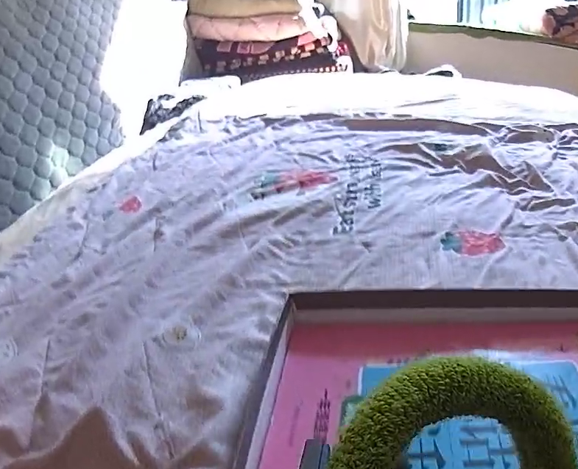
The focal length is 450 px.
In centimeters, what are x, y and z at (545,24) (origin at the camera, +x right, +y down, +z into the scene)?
(151.5, -144.1, 234.7)

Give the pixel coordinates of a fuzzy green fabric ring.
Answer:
(444, 465)

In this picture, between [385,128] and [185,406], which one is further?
[385,128]

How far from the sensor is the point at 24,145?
31.45 inches

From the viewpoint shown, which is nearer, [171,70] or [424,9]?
[171,70]

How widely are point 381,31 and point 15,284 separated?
241.7 centimetres

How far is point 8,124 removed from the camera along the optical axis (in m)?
0.756

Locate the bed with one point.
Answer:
(72, 348)

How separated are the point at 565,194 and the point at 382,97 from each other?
2.399 feet

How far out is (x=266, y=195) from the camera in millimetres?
619

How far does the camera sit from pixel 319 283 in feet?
1.421

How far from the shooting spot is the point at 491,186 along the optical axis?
61.3 cm

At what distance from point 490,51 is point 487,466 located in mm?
2869

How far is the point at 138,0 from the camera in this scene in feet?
4.368

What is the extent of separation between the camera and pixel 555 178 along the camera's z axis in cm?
62.4

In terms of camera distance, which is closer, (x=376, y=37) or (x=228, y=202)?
(x=228, y=202)

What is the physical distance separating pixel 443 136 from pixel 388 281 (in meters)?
0.488

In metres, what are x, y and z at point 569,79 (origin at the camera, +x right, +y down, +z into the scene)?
(1.745, -1.128, 2.465)

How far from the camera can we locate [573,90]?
2.486 m
